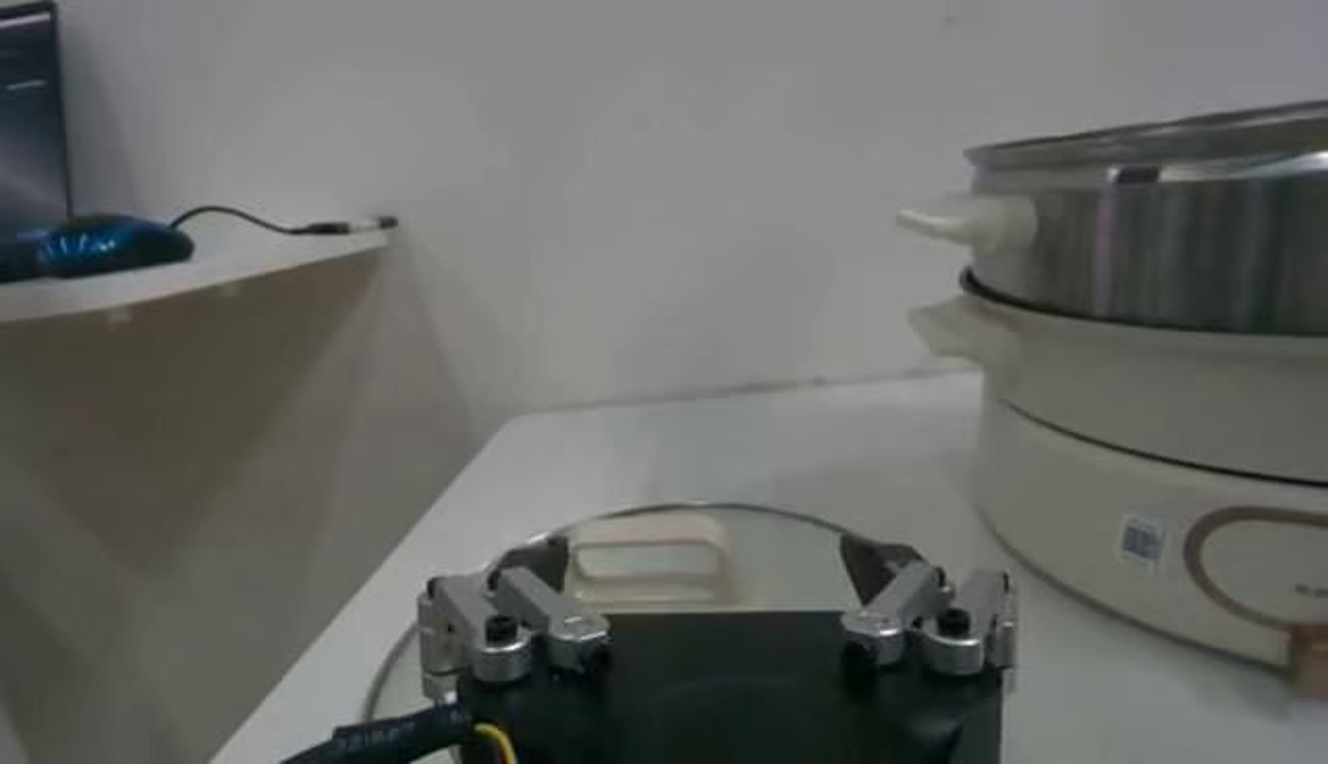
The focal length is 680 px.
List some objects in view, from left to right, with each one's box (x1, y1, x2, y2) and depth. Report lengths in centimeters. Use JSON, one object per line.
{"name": "white wall shelf", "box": [0, 233, 388, 324], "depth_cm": 45.8}
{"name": "blue computer mouse", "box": [37, 214, 195, 278], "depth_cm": 43.8}
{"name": "glass pot lid", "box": [365, 504, 917, 718], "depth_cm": 34.8}
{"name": "stainless steel steamer pot", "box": [898, 102, 1328, 336], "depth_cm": 24.3}
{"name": "white electric cooker", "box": [901, 104, 1328, 695], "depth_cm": 26.9}

